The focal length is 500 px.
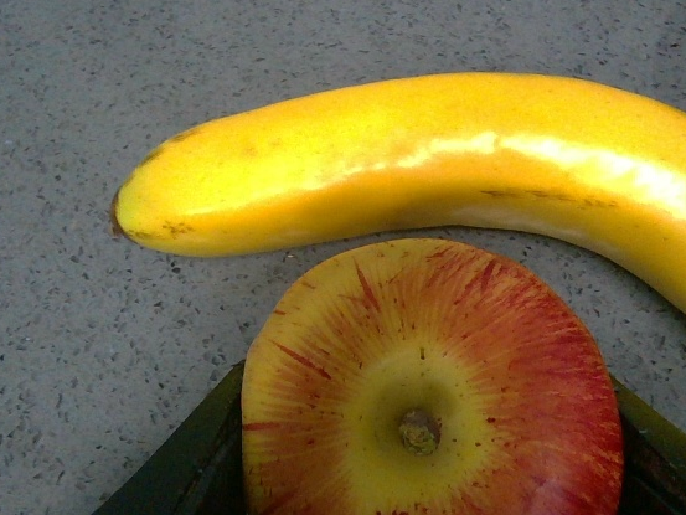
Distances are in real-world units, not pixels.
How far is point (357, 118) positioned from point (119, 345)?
0.312 feet

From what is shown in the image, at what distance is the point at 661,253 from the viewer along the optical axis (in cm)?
11.5

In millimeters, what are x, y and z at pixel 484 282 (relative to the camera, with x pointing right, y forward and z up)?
(23, 78, -4)

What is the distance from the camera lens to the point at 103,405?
141 millimetres

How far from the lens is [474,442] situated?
69 mm

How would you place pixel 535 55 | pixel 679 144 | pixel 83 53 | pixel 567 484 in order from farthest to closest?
1. pixel 83 53
2. pixel 535 55
3. pixel 679 144
4. pixel 567 484

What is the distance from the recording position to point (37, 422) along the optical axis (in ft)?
0.462

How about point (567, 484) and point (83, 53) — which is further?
point (83, 53)

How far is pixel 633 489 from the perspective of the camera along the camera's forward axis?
0.234 feet

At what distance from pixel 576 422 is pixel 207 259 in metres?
0.117

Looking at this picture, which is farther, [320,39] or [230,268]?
[320,39]

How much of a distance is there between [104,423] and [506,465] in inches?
4.55

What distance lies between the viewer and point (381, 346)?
75mm

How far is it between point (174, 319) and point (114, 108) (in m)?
0.087

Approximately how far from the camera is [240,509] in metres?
0.081

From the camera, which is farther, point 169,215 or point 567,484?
point 169,215

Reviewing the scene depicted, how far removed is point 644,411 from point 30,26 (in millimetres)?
249

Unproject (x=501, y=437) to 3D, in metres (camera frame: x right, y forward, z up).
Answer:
(0.022, 0.068, -0.025)

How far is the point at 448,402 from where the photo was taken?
7.2 cm

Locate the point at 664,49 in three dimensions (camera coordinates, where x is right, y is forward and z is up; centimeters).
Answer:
(11.1, 16.6, 7.2)

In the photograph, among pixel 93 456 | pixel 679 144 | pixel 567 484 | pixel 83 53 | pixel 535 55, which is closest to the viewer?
pixel 567 484

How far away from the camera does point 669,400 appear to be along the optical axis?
123mm
